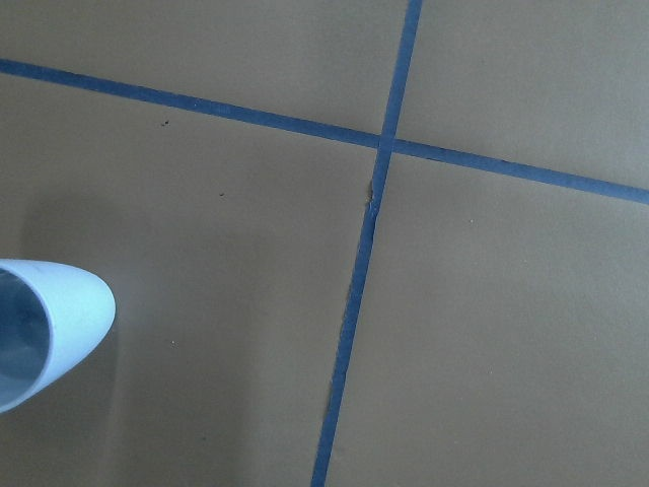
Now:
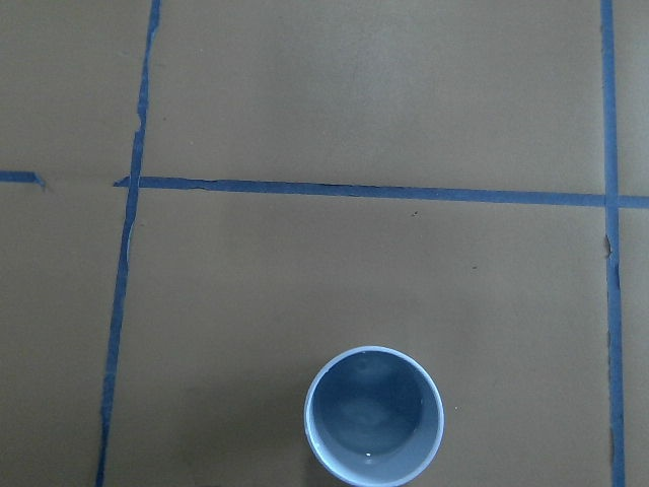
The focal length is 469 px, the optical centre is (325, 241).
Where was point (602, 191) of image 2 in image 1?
[379, 131]
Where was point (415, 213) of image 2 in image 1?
[166, 122]
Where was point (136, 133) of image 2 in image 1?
out of view
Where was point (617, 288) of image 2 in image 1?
[370, 239]
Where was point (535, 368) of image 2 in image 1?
[266, 311]
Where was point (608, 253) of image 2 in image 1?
[369, 200]
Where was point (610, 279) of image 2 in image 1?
[365, 229]
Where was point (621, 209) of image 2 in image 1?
[394, 154]
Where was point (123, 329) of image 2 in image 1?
out of view
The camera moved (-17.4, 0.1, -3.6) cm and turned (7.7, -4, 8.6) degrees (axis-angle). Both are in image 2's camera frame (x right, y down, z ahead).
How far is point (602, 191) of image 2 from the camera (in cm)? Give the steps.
In image 1: (379, 131)
Lens distortion: small
Without the rotation = (379, 131) rotated by (-7.7, 4, -8.6) degrees = (399, 186)
Shift in x = 399 - 602 = -203 px
Pixels from centre = 399 - 325 = 74 px
Depth = (focal length * move right - pixels from centre * move ahead) / shift = (469 * (-17.4) - 74 * (-3.6)) / (-203) = (-8160.6 - (-266.4)) / (-203) = -7894.2 / (-203) = 38.9 cm
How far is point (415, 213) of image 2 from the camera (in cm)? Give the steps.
In image 1: (166, 122)
Lens distortion: small
Without the rotation = (166, 122) rotated by (-7.7, 4, -8.6) degrees = (194, 210)
Shift in x = 194 - 415 = -221 px
Pixels from centre = 194 - 325 = -131 px
Depth = (focal length * move right - pixels from centre * move ahead) / shift = (469 * (-17.4) - (-131) * (-3.6)) / (-221) = (-8160.6 - 471.6) / (-221) = -8632.2 / (-221) = 39.1 cm
